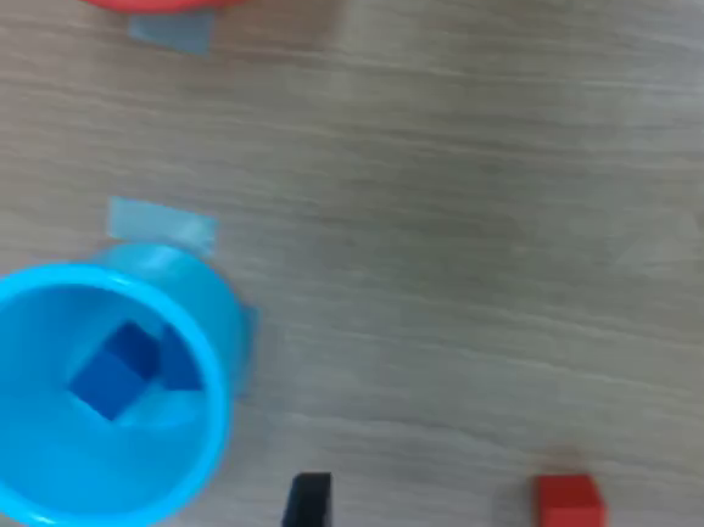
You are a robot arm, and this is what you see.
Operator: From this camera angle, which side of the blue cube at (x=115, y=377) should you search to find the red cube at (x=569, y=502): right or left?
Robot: right
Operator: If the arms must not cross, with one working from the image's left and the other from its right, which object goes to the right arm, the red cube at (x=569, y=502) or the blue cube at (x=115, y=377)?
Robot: the red cube
